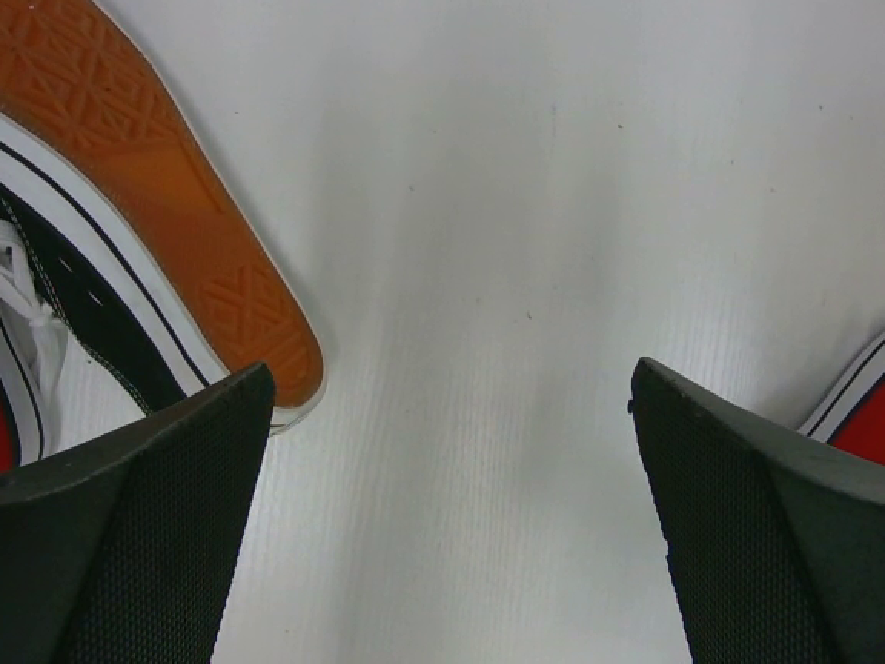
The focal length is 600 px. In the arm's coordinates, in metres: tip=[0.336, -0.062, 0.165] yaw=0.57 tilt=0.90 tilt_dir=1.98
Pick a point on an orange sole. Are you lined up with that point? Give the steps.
Orange sole: at (40, 53)
Going straight down, the gripper lands at: (391, 337)
Error right in the picture ~ -0.135 m
Error up in the picture ~ 0.112 m
Picture right, in the arm's axes = (cos(yaw), sin(yaw)) = (cos(0.57), sin(0.57)) = (0.842, 0.540)
Picture up, in the arm's axes = (-sin(yaw), cos(yaw)) = (-0.540, 0.842)
Move = error right * picture right + error up * picture up = -0.135 * (0.842, 0.540) + 0.112 * (-0.540, 0.842) = (-0.174, 0.021) m
Target = tip + move = (0.336, -0.062) + (-0.174, 0.021) = (0.162, -0.041) m
Distance to move = sqrt((-0.174)**2 + 0.021**2) = 0.175 m
Lined up (within 0.02 m)? 0.175 >= 0.02, so no
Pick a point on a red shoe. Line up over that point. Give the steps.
Red shoe: at (873, 411)
Going straight down, the gripper lands at: (391, 337)
Error right in the picture ~ 0.257 m
Error up in the picture ~ -0.044 m
Picture right, in the arm's axes = (cos(yaw), sin(yaw)) = (cos(0.57), sin(0.57)) = (0.842, 0.540)
Picture up, in the arm's axes = (-sin(yaw), cos(yaw)) = (-0.540, 0.842)
Move = error right * picture right + error up * picture up = 0.257 * (0.842, 0.540) + (-0.044) * (-0.540, 0.842) = (0.240, 0.102) m
Target = tip + move = (0.336, -0.062) + (0.240, 0.102) = (0.576, 0.040) m
Distance to move = sqrt(0.240**2 + 0.102**2) = 0.261 m
Lined up to begin with (within 0.02 m)? 0.261 >= 0.02, so no
